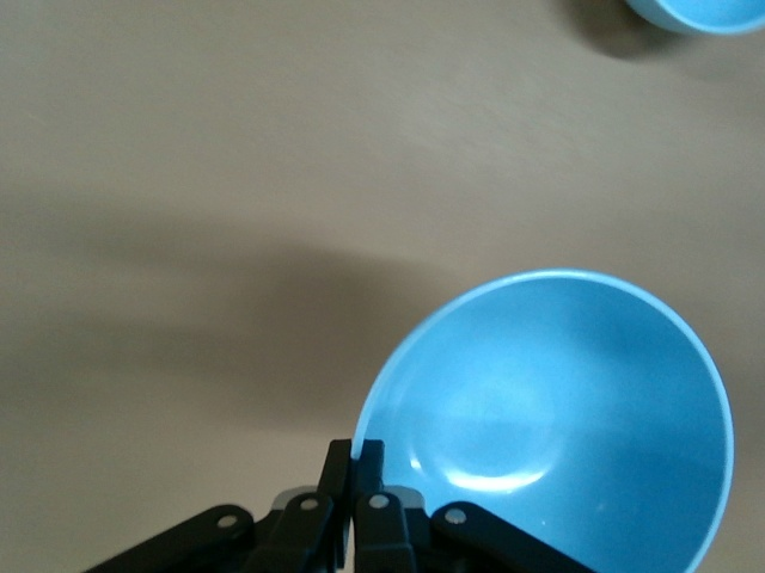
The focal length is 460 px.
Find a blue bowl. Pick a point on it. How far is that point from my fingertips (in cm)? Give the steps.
Where the fingertips would meet: at (357, 466), depth ≈ 16.4 cm
Blue bowl: at (554, 400), depth ≈ 19.4 cm
Ahead = object depth − fingertip depth = 19.4 − 16.4 = 3.0 cm
Right of the fingertips ≈ 8.1 cm
Down from the fingertips ≈ -1.6 cm
Straight-line distance = √(ahead² + right² + down²) = √(3.0² + 8.1² + (-1.6)²) = 8.8 cm
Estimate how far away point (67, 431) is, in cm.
33.6
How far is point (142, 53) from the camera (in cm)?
27.6
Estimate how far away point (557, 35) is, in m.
0.30
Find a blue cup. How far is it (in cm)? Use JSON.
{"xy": [745, 20], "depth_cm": 28.0}
